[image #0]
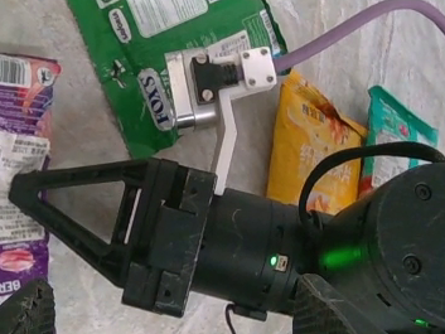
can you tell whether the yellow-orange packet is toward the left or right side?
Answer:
right
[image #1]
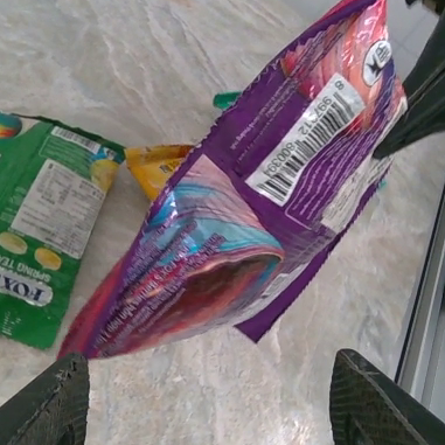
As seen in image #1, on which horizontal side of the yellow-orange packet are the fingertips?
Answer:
right
